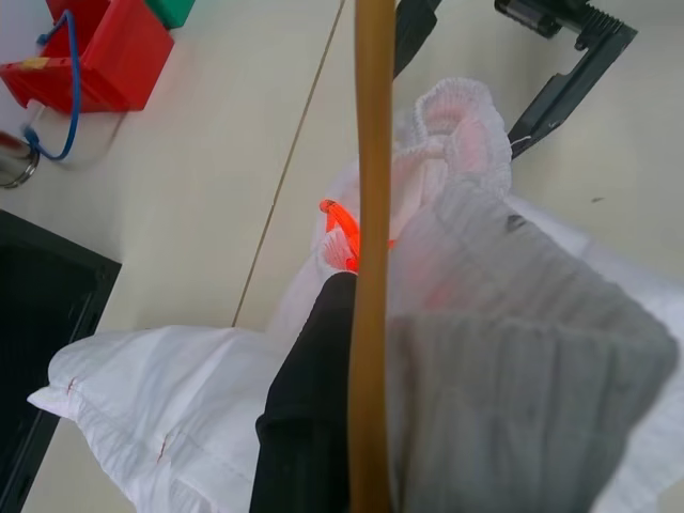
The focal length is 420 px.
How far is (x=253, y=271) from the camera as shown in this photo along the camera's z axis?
0.304 m

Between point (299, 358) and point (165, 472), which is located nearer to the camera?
point (299, 358)

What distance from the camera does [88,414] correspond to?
25.0cm

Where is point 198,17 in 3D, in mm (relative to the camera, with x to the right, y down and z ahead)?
(-168, -287, 494)

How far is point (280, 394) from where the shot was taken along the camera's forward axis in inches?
2.74

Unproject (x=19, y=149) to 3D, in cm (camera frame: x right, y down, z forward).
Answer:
(-36.6, -12.7, 47.8)

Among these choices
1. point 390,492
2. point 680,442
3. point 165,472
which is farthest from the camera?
point 165,472

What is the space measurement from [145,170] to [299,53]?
0.187m

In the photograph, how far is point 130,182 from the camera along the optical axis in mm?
416

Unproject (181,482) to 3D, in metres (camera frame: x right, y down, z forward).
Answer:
(-0.080, 0.111, 0.210)

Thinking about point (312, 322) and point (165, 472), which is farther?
point (165, 472)

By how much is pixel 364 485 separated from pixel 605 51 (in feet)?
0.639

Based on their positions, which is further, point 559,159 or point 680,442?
point 559,159

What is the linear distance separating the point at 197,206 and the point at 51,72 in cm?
22.6

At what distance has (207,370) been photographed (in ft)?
0.802

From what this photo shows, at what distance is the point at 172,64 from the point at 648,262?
0.489 m

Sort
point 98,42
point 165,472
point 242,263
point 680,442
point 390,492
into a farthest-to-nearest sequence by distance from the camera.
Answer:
point 98,42 > point 242,263 > point 165,472 > point 680,442 > point 390,492

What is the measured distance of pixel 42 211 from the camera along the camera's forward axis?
17.89 inches

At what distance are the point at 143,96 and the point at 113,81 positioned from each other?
0.038 metres

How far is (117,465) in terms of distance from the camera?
236 mm

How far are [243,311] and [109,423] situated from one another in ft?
0.338

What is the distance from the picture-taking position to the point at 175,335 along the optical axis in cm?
26.9

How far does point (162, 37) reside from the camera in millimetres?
474
